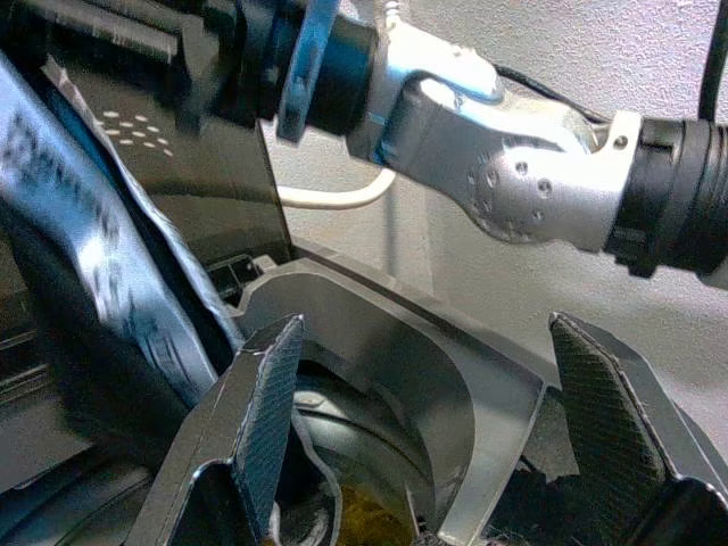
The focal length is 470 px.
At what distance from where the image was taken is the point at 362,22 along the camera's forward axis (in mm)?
174

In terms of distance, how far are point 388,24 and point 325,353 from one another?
29.8cm

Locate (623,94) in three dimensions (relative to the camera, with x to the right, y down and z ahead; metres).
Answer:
(0.263, -0.182, 0.472)

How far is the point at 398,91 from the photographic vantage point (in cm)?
17.5

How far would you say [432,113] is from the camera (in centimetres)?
17.5

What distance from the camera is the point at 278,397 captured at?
88 millimetres

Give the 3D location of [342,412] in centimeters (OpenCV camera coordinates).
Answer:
(-2.4, 13.4, 44.1)

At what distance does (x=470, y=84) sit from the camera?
0.568 ft

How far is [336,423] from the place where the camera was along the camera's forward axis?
0.450 metres

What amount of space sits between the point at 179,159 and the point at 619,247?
336 millimetres

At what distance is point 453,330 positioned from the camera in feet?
0.971

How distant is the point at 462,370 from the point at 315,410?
0.233 m

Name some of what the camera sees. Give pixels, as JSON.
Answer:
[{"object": "strap", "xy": [92, 262]}]

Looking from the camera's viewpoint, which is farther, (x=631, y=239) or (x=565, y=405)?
(x=631, y=239)

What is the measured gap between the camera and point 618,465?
0.077m

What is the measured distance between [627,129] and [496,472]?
148mm

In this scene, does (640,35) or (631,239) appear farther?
(640,35)

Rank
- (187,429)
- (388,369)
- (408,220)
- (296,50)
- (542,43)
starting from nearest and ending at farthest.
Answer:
1. (187,429)
2. (296,50)
3. (388,369)
4. (542,43)
5. (408,220)
